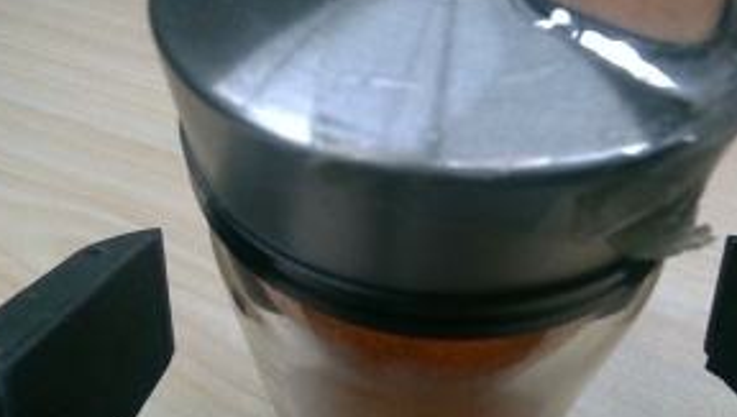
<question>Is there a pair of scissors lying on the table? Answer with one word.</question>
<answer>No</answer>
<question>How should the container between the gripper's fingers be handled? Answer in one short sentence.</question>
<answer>Grip it gently around the sides and keep it upright so the contents don't spill.</answer>
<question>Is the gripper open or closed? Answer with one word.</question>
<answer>Open</answer>
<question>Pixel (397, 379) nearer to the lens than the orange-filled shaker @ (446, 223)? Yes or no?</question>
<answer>no</answer>
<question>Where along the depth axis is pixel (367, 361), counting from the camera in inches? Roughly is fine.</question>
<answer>The camera is 3 in from pixel (367, 361).</answer>
